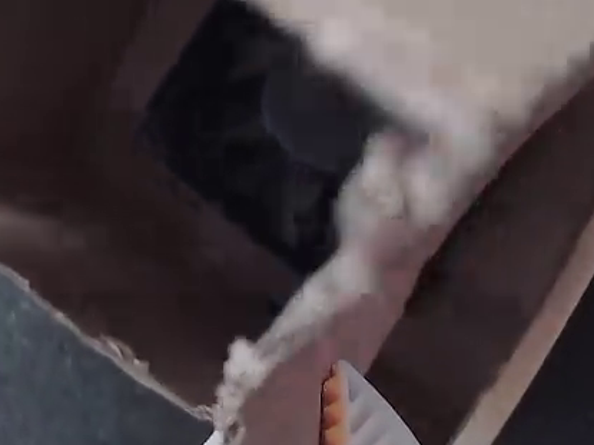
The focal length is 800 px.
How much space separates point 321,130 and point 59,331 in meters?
0.13

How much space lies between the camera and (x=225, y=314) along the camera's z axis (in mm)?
223

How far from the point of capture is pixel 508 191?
0.715 ft

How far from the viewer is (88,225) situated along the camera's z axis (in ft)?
0.76

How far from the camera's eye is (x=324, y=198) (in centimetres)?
21.8

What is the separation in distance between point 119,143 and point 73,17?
51 mm

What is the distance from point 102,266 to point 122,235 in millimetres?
28

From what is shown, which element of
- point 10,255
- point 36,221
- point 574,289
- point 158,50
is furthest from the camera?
point 158,50

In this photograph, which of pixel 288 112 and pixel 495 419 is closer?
pixel 495 419

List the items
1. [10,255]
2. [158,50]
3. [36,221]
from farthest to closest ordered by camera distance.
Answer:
[158,50]
[36,221]
[10,255]

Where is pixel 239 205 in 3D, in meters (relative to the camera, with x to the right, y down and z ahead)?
(-0.016, -0.005, 0.228)

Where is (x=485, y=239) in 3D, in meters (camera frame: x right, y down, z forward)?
(0.054, 0.005, 0.222)

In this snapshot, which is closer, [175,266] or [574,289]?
[574,289]

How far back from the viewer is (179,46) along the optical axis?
0.855 ft

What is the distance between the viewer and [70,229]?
22.3cm

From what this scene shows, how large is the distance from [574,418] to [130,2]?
0.20 meters

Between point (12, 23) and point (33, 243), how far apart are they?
6.5 cm

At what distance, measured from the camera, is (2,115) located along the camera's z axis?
22.6cm

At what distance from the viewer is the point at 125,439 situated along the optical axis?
0.888 ft

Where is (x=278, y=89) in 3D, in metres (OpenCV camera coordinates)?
(-0.005, -0.037, 0.218)

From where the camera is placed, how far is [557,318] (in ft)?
0.43
